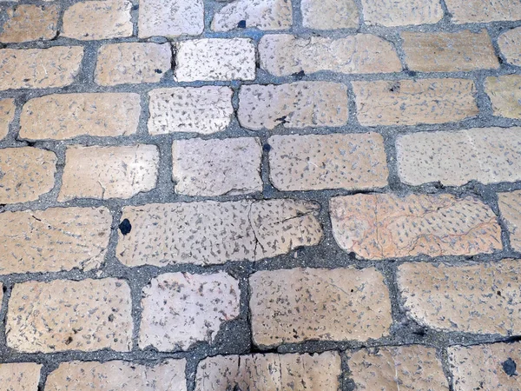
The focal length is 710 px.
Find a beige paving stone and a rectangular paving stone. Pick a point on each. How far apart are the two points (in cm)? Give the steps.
Beige paving stone: pixel (217, 232), depth ≈ 149.9 cm
Rectangular paving stone: pixel (412, 225), depth ≈ 150.9 cm
Difference across the image ≈ 41.7 cm
Depth difference = 150.9 − 149.9 = 1.0 cm
Straight-line distance = √(difference across the image² + depth difference²) = √(41.7² + 1.0²) = 41.7 cm
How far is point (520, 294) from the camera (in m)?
1.45
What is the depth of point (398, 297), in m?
1.45
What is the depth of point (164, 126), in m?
1.60
